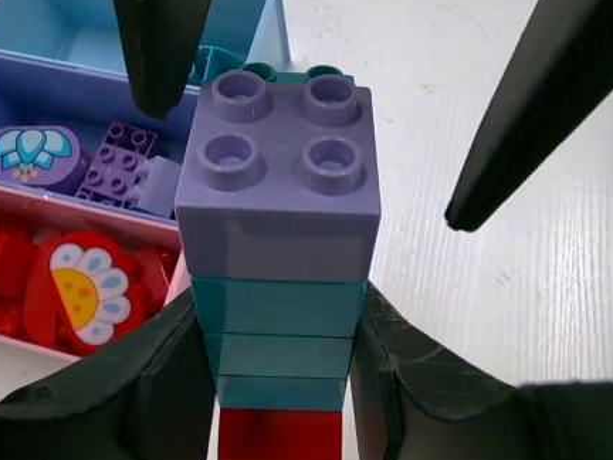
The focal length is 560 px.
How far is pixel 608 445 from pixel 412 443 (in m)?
0.035

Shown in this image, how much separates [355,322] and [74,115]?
1.013ft

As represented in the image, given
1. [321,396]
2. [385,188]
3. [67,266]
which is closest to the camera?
[321,396]

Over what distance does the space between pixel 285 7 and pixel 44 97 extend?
0.568ft

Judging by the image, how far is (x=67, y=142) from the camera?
0.329m

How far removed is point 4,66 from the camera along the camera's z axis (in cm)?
31.5

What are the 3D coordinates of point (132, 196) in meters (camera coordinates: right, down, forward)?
(-0.098, -0.019, 0.312)

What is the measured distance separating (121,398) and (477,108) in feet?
1.088

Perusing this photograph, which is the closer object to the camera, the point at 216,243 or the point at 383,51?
the point at 216,243

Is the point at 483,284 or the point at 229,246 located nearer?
the point at 229,246

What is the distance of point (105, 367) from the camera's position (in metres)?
0.086

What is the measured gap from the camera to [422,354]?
3.56 inches

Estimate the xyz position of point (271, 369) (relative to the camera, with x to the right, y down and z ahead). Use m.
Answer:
(-0.008, 0.032, 0.126)

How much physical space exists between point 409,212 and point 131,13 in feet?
0.880

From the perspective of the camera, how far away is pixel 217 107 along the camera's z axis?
9.4cm

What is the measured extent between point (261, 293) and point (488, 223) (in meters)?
0.260

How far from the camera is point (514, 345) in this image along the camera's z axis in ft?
1.021

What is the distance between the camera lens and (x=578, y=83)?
7.6 centimetres

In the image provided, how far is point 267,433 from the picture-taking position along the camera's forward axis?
0.142 meters

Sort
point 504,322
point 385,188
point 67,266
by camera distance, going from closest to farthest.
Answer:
point 67,266 → point 504,322 → point 385,188

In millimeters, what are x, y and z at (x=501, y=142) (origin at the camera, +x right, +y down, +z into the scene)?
(31, -14, 88)

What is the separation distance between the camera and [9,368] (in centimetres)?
32.6

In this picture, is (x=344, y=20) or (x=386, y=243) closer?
(x=386, y=243)
